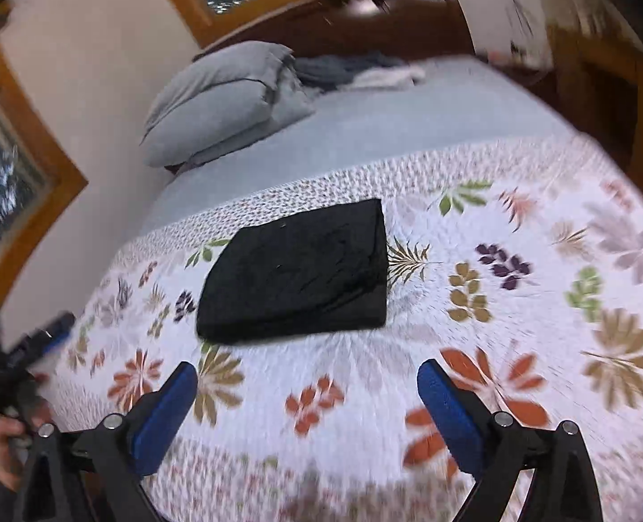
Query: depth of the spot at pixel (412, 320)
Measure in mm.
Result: 341 millimetres
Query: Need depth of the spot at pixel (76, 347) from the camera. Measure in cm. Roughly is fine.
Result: 63 centimetres
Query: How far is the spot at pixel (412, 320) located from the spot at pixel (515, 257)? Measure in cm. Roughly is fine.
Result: 19 centimetres
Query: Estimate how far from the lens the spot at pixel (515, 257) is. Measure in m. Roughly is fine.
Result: 0.33 metres
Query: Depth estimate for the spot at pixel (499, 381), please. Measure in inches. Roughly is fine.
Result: 9 inches
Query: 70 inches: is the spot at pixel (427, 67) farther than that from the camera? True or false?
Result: false
